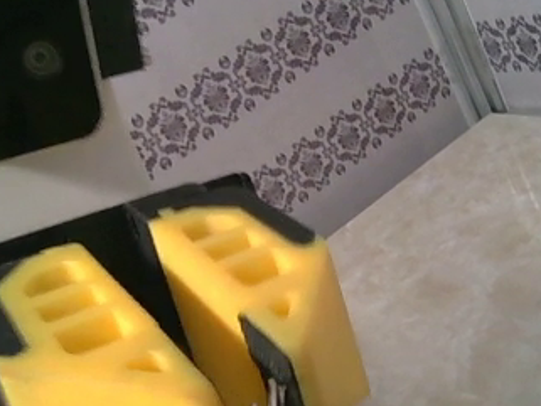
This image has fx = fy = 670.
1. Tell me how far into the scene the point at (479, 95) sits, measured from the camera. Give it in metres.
0.878 metres
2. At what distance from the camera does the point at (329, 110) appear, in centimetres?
82.5 centimetres
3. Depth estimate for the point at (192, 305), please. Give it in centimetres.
13.4 centimetres
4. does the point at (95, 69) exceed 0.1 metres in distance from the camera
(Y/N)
Y
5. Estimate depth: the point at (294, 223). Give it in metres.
0.139 metres
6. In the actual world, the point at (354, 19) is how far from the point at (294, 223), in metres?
0.721 metres
